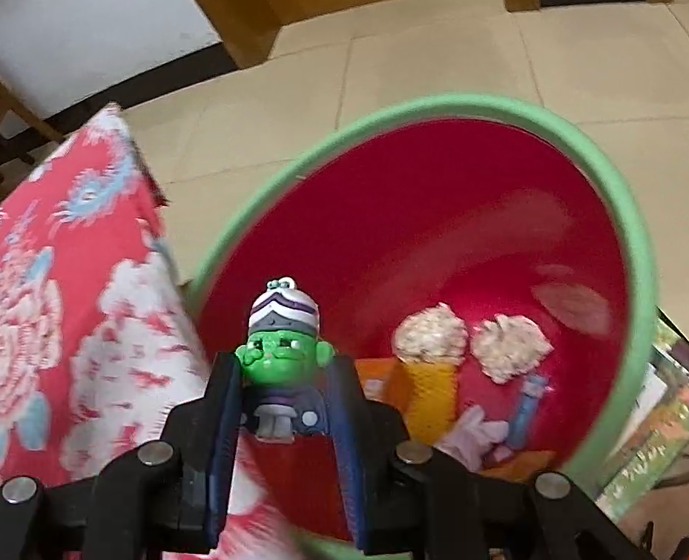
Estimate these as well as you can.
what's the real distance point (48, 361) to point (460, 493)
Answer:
Best guess: 25 centimetres.
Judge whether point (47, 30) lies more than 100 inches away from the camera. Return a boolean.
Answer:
false
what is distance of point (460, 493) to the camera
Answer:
7 centimetres or so.
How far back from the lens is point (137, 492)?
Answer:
About 6 centimetres.
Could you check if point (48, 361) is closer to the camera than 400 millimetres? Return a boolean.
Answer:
true
